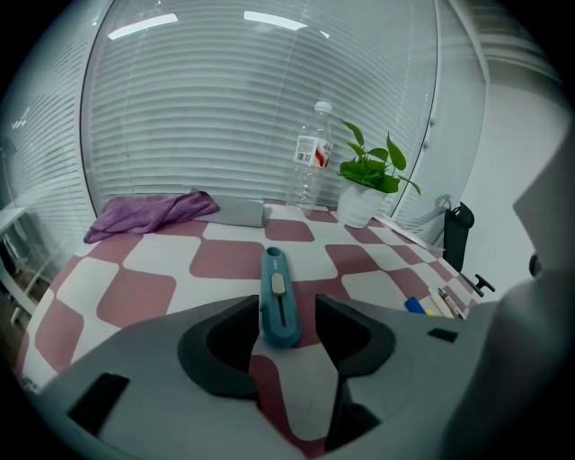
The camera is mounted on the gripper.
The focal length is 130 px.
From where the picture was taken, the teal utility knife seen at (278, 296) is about 11.3 cm away.
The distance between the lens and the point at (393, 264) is 20.6 cm.
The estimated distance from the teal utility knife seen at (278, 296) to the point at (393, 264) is 22.0 cm.
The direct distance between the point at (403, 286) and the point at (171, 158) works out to 52.6 cm.
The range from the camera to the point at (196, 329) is 4.6 cm.
